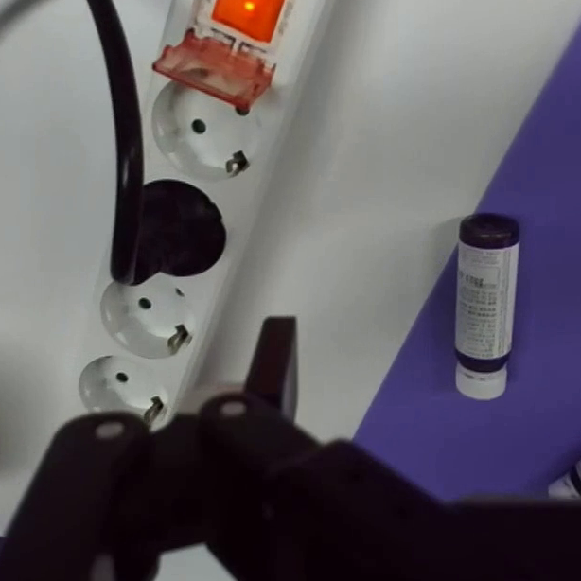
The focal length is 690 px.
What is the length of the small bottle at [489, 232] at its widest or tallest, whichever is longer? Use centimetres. 8.1
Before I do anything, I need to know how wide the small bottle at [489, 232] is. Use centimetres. 2.3
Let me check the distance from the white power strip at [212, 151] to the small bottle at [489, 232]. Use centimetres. 11.2
